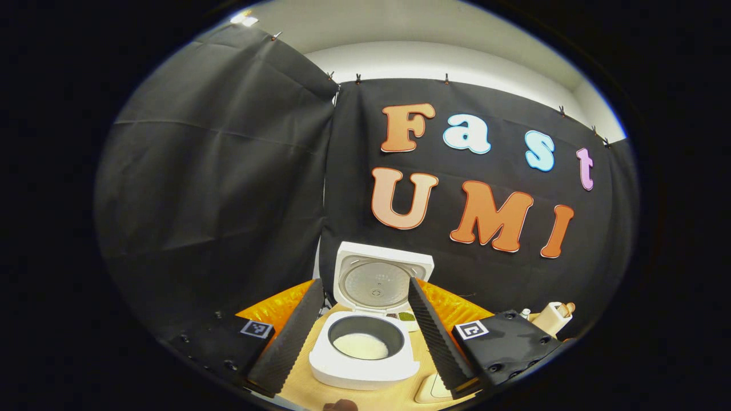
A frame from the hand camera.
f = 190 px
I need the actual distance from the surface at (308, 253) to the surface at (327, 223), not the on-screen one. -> about 23.6 centimeters
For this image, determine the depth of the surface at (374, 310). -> about 46.9 centimeters
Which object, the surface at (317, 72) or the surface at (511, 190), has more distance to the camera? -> the surface at (317, 72)
